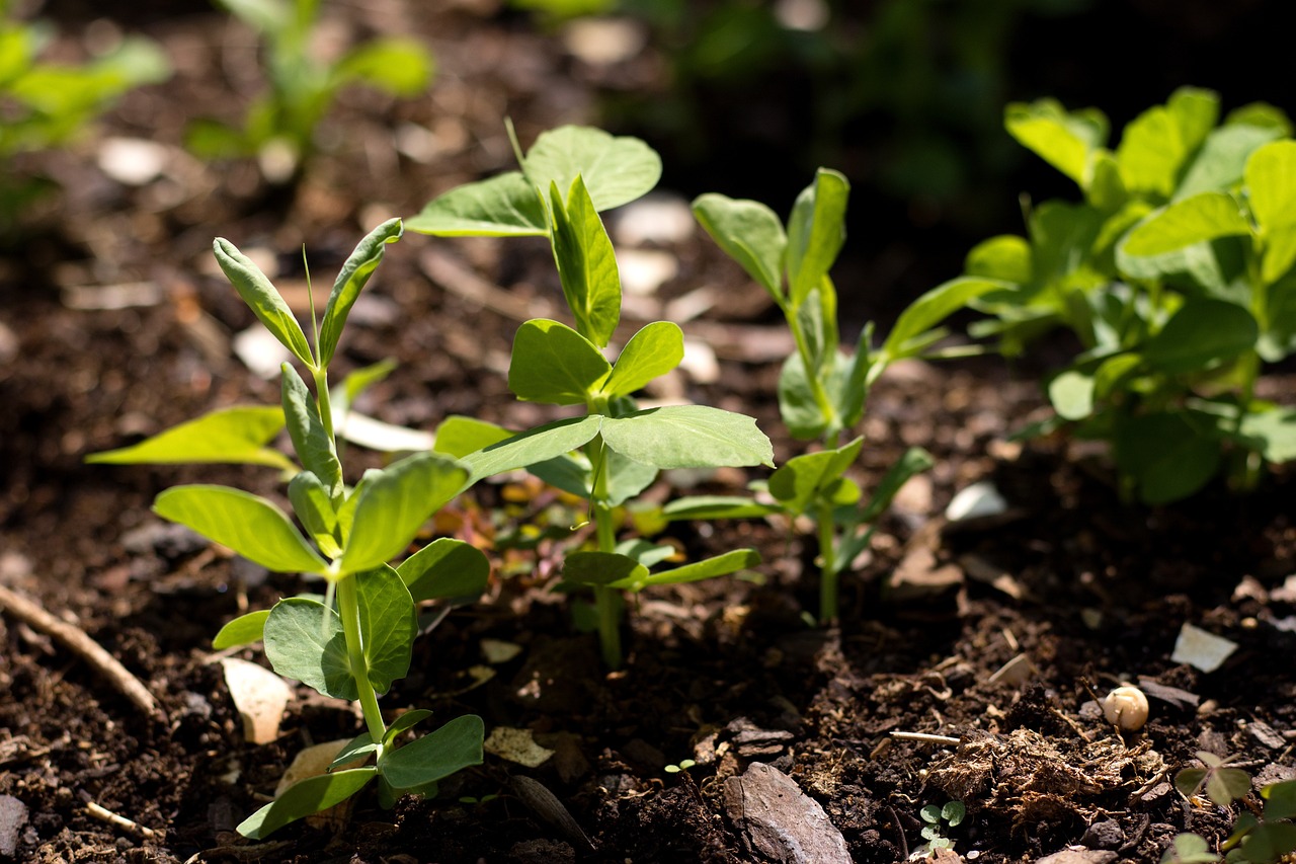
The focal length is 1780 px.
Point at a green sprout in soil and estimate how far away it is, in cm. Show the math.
Position in the image: (329, 546)
Edge pixels: (226, 240), (392, 800)
Apparent size = √((392 - 226)² + (800 - 240)²) = 584 px
Physical size ≈ 11.4 cm
Distance = focal length · physical size / apparent size = 1780 · 11.4 / 584 = 34.7 cm
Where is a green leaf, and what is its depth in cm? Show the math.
Position in the image: (211, 440)
Edge pixels: (86, 458), (282, 427)
Apparent size = √((282 - 86)² + (458 - 427)²) = 198 px
Physical size ≈ 4.5 cm
Distance = focal length · physical size / apparent size = 1780 · 4.5 / 198 = 40.5 cm
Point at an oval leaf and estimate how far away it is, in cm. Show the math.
Position in the image: (241, 526)
Edge pixels: (162, 492), (327, 564)
Apparent size = √((327 - 162)² + (564 - 492)²) = 180 px
Physical size ≈ 3.3 cm
Distance = focal length · physical size / apparent size = 1780 · 3.3 / 180 = 32.6 cm
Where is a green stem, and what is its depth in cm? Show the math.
Position in the image: (357, 655)
Edge pixels: (342, 577), (378, 742)
Apparent size = √((378 - 342)² + (742 - 577)²) = 169 px
Physical size ≈ 3.3 cm
Distance = focal length · physical size / apparent size = 1780 · 3.3 / 169 = 34.8 cm
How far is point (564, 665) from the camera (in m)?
0.401
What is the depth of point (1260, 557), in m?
0.427
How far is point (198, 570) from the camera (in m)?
0.444
